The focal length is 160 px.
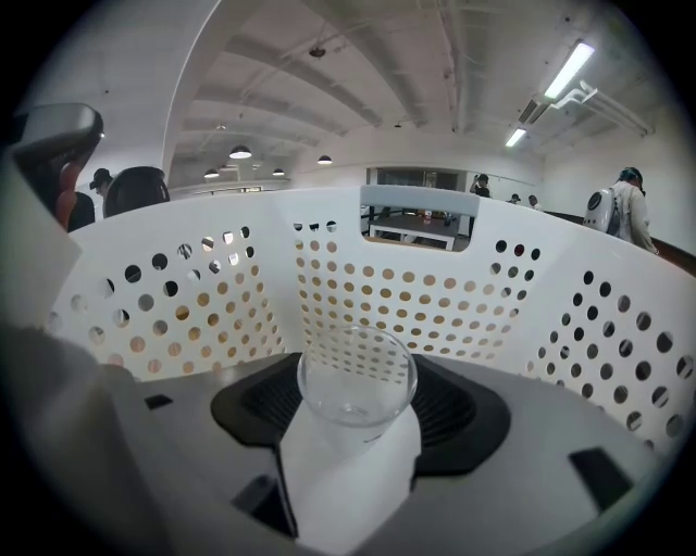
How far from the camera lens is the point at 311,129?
472.3 cm

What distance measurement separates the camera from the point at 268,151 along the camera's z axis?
5239mm

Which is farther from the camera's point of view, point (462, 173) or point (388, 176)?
point (388, 176)

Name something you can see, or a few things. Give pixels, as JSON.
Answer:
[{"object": "basket wall", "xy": [175, 310]}, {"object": "clear cup", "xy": [357, 363]}]

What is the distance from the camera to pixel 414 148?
4.58 meters

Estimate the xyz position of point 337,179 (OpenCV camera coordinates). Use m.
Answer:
(-0.617, -4.036, 6.258)

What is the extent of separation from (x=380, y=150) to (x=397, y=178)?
4.012 feet

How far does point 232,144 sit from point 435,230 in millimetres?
7099

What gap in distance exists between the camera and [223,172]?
4827 mm

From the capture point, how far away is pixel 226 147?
4.07 m

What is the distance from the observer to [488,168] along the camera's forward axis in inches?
150.59

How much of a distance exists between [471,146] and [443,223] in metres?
5.00

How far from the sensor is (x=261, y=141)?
4.58 m

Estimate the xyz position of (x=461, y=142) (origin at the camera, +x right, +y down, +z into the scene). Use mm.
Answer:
(3503, -4314, 3839)

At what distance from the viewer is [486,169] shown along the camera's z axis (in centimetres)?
387.9

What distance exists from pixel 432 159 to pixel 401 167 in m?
1.10
